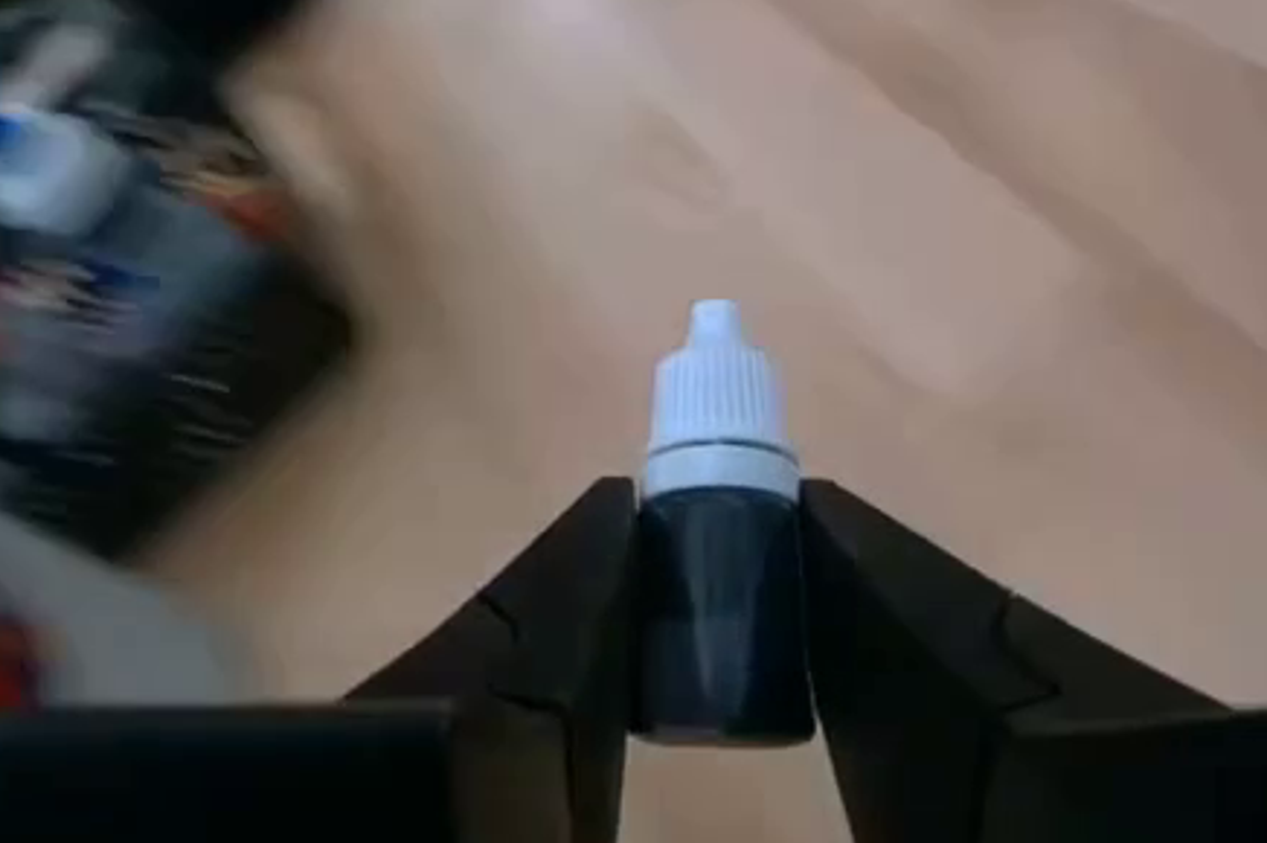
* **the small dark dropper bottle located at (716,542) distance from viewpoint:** 9 centimetres
